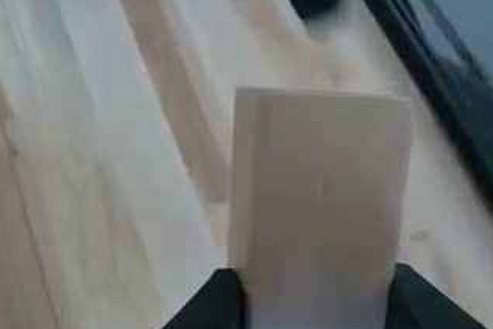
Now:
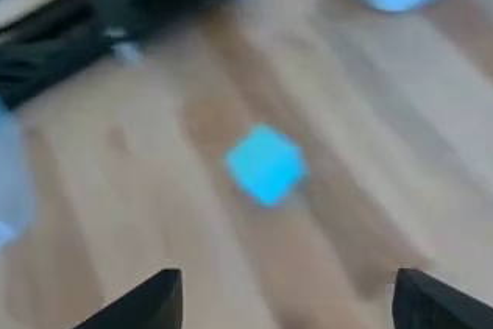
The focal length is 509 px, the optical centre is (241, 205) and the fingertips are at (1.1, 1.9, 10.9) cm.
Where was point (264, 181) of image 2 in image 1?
out of view
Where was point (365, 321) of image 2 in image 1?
out of view
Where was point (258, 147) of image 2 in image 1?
out of view
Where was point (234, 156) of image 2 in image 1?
out of view
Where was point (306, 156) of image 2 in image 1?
out of view
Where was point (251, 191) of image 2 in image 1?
out of view
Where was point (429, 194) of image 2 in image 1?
[36, 66]
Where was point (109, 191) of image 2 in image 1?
out of view
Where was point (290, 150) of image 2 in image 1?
out of view
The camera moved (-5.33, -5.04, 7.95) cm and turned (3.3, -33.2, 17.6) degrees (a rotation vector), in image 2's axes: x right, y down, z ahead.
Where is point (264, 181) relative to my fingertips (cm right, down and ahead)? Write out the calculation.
Match in image 1: out of view, so can't triangulate
Depth ≈ 28.9 cm
Right of the camera = (x - centre x) · depth / focal length = (264 - 241) · 28.9 / 509 = 1.3 cm
Down from the camera = (y - centre y) · depth / focal length = (181 - 205) · 28.9 / 509 = -1.4 cm
Offset = (right, down, depth) - fingertips = (1.3, -1.4, 28.9) - (1.1, 1.9, 10.9) = (0.2, -3.3, 18.0) cm
If I closed now, would that point be between the fingertips? no
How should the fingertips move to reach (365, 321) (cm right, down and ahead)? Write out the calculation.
Match in image 1: out of view, so can't triangulate
Depth ≈ 25.2 cm
Right of the camera = (x - centre x) · depth / focal length = (365 - 241) · 25.2 / 509 = 6.1 cm
Down from the camera = (y - centre y) · depth / focal length = (321 - 205) · 25.2 / 509 = 5.7 cm
Offset = (right, down, depth) - fingertips = (6.1, 5.7, 25.2) - (1.1, 1.9, 10.9) = (5.0, 3.8, 14.3) cm
If I closed now, would that point be between the fingertips? no
